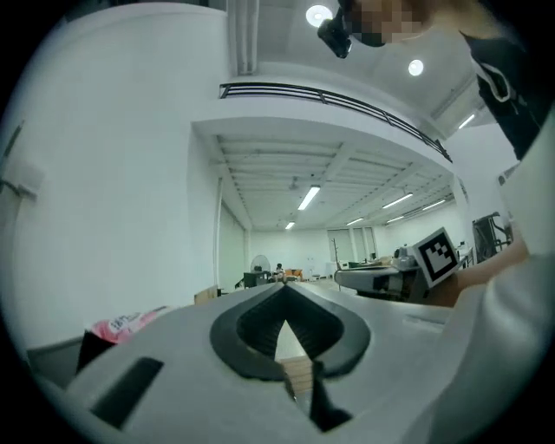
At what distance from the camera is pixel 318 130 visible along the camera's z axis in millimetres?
1307

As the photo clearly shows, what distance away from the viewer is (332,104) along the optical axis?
5.285 ft

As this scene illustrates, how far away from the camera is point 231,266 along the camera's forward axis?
3193 millimetres

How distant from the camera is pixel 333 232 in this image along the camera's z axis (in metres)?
5.52

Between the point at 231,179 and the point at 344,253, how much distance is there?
5.29 metres

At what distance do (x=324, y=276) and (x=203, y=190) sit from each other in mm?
5268

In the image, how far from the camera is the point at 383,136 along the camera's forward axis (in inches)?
51.54

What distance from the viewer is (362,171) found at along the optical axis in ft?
7.98

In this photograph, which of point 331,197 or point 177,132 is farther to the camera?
point 331,197

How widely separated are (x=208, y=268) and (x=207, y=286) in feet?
0.78

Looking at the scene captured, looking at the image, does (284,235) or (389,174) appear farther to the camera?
(284,235)

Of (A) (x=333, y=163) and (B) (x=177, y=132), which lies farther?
(A) (x=333, y=163)

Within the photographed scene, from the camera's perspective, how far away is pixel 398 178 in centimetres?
245.5

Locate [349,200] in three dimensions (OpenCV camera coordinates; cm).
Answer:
(228.0, -65.7, 397.5)

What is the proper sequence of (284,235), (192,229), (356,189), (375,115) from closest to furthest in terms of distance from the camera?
(192,229) → (375,115) → (356,189) → (284,235)

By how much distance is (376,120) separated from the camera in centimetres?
137.3

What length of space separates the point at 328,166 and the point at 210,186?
204.9 cm

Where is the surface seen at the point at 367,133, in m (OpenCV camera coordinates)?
(1.077, -1.089, 1.268)

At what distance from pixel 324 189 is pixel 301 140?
5.633 ft

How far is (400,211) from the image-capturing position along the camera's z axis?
15.132ft

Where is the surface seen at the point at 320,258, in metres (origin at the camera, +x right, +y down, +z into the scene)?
(1.673, 1.591, 5.217)

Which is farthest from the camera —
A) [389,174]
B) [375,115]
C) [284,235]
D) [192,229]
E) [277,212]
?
[284,235]

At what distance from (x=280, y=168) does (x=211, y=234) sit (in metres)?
1.64
